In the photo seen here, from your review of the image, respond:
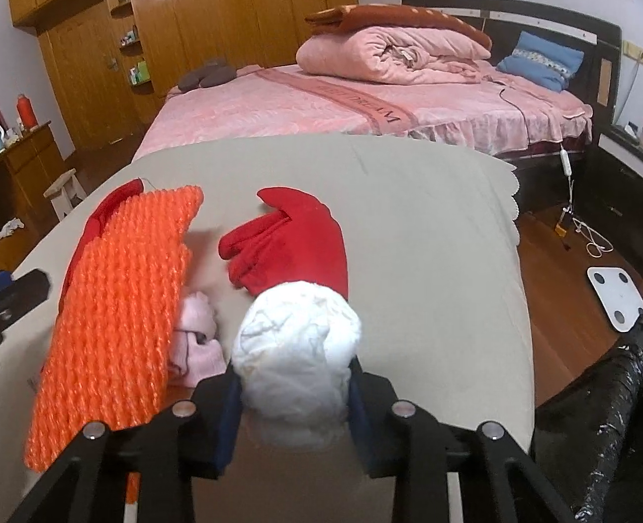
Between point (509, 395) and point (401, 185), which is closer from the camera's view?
point (509, 395)

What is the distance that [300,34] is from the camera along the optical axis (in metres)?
2.53

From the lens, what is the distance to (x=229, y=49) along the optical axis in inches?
93.91

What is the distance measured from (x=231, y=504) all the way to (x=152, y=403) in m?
0.06

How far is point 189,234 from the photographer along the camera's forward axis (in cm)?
25.6

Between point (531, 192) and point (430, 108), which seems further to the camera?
point (531, 192)

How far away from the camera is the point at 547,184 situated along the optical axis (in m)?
0.99

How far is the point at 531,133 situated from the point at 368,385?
1.18 m

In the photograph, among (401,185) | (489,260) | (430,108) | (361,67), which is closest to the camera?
(489,260)

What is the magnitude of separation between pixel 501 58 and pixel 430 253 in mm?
1927

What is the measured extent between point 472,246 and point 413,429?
0.19 meters

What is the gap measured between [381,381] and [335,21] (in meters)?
1.18

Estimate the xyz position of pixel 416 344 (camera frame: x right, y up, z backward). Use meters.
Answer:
(0.054, -0.046, -0.161)

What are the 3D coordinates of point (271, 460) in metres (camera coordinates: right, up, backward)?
(-0.021, -0.092, -0.118)

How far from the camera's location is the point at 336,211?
0.26 m

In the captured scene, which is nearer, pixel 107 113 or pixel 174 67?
pixel 174 67

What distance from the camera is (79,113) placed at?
2.40 meters

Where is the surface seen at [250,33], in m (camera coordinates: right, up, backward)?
(-0.638, 2.292, -2.349)

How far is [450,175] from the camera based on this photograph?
0.30 metres

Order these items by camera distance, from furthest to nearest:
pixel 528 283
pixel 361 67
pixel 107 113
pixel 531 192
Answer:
pixel 107 113, pixel 531 192, pixel 361 67, pixel 528 283

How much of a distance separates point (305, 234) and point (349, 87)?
3.042 feet

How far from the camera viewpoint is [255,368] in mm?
91

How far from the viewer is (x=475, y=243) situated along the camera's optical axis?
22.2cm
